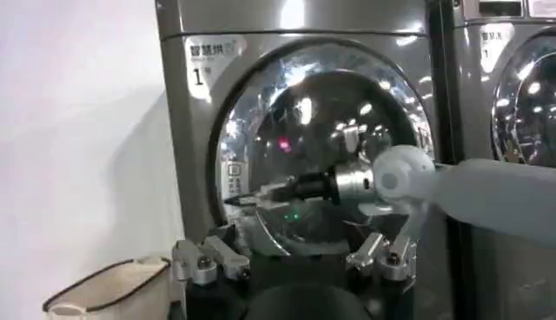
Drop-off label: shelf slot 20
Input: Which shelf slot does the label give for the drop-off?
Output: Shelf slot 20
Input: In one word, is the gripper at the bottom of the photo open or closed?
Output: Open
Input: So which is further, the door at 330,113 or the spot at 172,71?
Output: the door at 330,113
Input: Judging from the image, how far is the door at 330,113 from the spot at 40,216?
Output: 1210 millimeters
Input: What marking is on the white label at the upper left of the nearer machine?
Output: It has Chinese characters with a number 1 below them.
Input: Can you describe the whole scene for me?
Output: Two dark grey front-loading laundry machines with round, shiny doors stand side by side next to a white wall. A white robot arm with a dark, pointed tool reaches in from the right, in front of the nearer machine. A pale basket with a dark rim sits at the lower left, and gripper parts show along the bottom.
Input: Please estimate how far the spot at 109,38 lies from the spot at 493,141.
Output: 1459 millimeters
